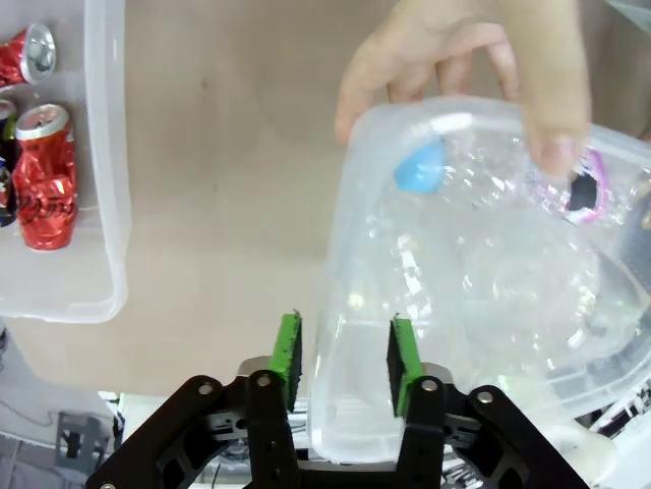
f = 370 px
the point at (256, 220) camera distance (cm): 33.9
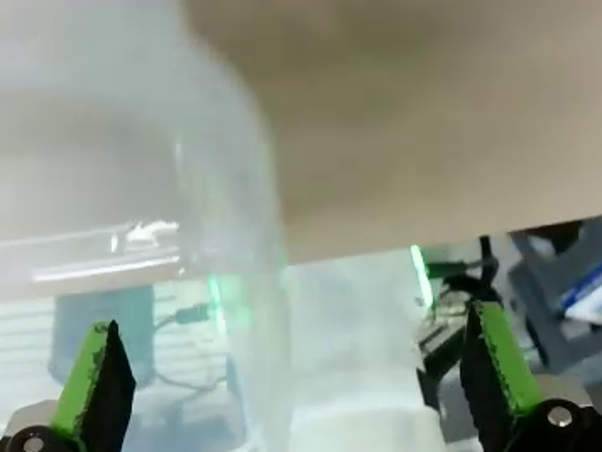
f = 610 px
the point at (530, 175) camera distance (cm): 24.3
